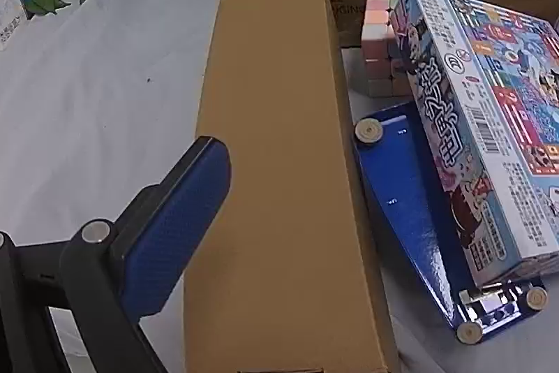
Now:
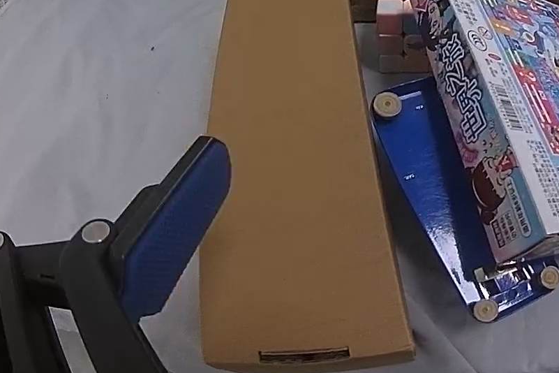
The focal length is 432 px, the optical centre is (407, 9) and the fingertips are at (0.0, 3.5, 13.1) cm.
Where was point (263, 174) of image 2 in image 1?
[245, 200]
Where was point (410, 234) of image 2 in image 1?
[393, 257]
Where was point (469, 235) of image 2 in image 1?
[453, 257]
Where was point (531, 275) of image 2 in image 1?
[518, 296]
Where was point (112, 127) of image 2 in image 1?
[111, 152]
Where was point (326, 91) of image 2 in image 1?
[304, 120]
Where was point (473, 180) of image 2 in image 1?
[452, 204]
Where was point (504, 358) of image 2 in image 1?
out of view
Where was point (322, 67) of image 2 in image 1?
[301, 96]
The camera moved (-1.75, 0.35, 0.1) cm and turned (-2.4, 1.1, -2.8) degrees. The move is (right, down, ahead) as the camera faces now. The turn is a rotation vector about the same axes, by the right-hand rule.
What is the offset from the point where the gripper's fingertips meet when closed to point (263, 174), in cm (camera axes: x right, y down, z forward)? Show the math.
Match in image 1: (245, 200)
Lens distortion: too large to triangulate
Depth by eye ≈ 16.8 cm
Right of the camera ≈ -6.2 cm
Down from the camera ≈ 7.1 cm
Offset = (right, down, depth) - fingertips = (-6.2, 7.1, 16.8) - (0.0, 3.5, 13.1) = (-6.2, 3.6, 3.7) cm
Between the fingers? no
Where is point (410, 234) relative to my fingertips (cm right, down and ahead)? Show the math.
Match in image 1: (393, 257)
Lens distortion: too large to triangulate
Depth by eye ≈ 22.0 cm
Right of the camera ≈ 0.1 cm
Down from the camera ≈ 12.7 cm
Offset = (right, down, depth) - fingertips = (0.1, 12.7, 22.0) - (0.0, 3.5, 13.1) = (0.1, 9.2, 8.9) cm
Between the fingers? no
